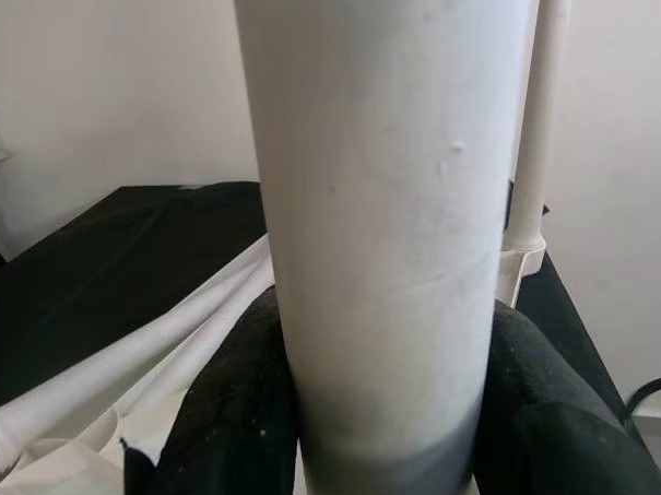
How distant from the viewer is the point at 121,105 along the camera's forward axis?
2.609ft

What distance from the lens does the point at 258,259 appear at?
502mm

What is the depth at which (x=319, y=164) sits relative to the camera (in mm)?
54

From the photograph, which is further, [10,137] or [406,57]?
[10,137]

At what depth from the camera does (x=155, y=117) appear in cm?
80.3

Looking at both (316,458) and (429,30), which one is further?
(316,458)

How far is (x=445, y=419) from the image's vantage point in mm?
62

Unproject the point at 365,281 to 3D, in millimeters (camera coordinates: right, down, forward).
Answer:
(4, 4, 55)

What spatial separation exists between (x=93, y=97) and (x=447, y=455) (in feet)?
2.940

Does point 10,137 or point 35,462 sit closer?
point 35,462

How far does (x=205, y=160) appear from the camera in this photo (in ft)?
2.752

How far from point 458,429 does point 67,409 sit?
0.365 meters

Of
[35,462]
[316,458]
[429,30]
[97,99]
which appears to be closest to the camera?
[429,30]

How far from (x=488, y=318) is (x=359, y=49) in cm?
3.9

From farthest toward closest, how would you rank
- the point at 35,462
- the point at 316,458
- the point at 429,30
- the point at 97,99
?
the point at 97,99 → the point at 35,462 → the point at 316,458 → the point at 429,30

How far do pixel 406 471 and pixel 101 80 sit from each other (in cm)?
88.7

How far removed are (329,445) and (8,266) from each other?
82.0 cm

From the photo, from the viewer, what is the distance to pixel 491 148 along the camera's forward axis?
0.054 metres

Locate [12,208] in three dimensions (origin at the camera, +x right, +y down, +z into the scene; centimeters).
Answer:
(-61.6, -7.6, 87.5)

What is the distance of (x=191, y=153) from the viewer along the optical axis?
32.79 inches

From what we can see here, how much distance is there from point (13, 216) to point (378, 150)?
104.2 centimetres

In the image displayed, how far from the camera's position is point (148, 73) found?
30.51 inches

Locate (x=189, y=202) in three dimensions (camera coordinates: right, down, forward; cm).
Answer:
(-23.9, -7.6, 76.7)
